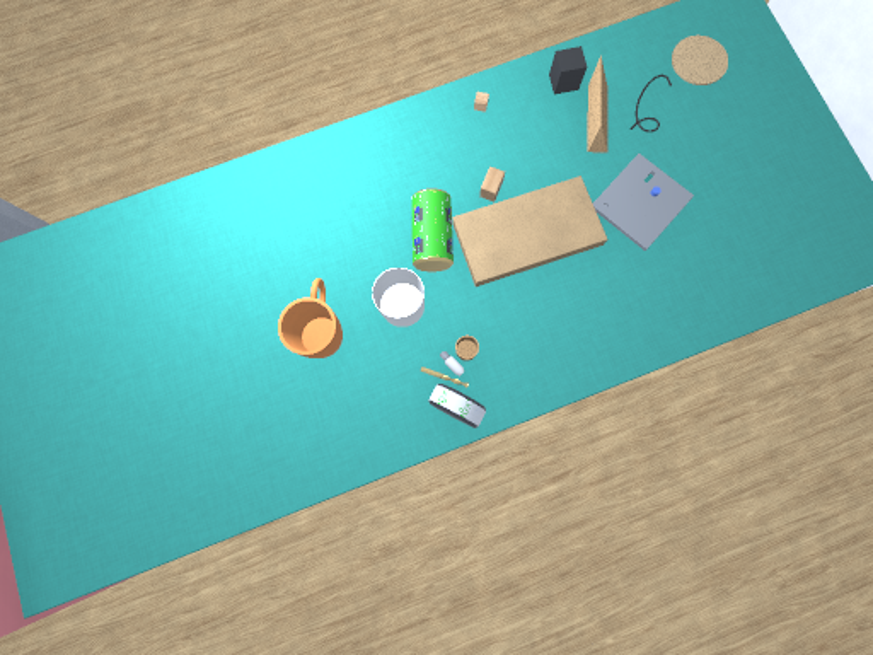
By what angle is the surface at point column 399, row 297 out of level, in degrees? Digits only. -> 0
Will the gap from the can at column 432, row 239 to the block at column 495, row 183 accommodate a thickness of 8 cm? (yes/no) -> No.
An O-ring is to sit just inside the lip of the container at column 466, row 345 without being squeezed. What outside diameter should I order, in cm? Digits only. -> 3
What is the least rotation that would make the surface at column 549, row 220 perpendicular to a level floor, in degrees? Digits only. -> 90
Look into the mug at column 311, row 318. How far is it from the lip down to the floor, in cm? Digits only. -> 9
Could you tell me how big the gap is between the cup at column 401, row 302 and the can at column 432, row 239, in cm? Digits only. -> 2
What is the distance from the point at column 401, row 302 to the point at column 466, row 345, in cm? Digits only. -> 13
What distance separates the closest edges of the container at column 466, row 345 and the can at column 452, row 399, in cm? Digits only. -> 5
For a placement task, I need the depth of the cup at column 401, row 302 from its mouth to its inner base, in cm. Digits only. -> 8
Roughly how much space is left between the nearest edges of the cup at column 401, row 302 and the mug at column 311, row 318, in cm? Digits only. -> 6
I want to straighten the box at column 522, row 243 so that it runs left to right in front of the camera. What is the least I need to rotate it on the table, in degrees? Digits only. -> 18
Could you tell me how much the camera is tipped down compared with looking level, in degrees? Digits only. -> 79
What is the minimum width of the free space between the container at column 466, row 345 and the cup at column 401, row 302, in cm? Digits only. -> 7
